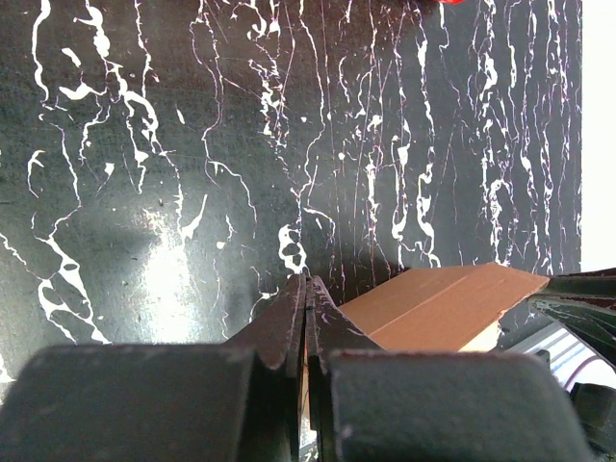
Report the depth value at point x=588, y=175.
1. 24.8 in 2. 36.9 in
1
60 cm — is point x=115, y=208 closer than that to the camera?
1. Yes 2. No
1
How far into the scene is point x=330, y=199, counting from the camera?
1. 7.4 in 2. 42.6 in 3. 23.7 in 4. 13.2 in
4
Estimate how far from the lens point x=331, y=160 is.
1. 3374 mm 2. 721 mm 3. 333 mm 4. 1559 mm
3
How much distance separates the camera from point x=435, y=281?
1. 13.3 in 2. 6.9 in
1
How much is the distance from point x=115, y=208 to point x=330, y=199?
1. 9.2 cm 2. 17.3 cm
2
